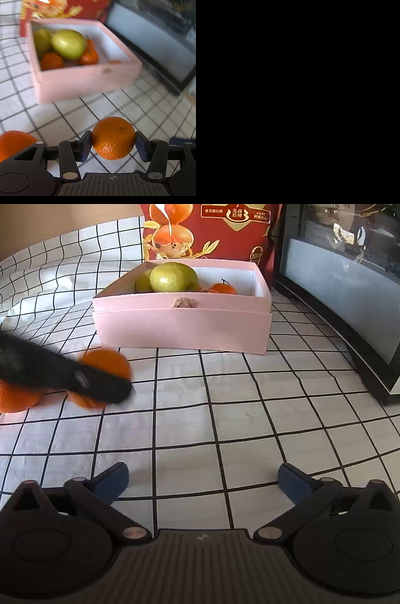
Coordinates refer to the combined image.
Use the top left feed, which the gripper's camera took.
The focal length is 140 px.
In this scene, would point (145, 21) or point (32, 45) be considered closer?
point (32, 45)

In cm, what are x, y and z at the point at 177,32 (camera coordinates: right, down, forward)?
(20.0, -16.8, 30.0)

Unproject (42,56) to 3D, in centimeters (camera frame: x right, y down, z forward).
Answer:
(-11.3, -8.3, 26.8)

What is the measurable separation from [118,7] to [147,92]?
0.283m

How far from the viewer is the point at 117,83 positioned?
27.5 cm

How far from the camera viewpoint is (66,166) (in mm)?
70

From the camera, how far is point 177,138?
0.755 feet

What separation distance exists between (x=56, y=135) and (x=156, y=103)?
22.6cm

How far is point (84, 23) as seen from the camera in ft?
1.119

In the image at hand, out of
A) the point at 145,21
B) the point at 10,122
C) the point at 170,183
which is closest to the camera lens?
the point at 170,183

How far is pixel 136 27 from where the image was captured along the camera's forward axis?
369mm

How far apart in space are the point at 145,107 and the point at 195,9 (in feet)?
0.921

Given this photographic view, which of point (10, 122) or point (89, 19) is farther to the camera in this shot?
point (89, 19)

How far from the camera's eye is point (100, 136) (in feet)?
0.389

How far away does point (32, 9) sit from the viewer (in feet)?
0.902

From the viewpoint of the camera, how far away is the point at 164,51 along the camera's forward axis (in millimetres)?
333

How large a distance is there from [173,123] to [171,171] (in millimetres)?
115
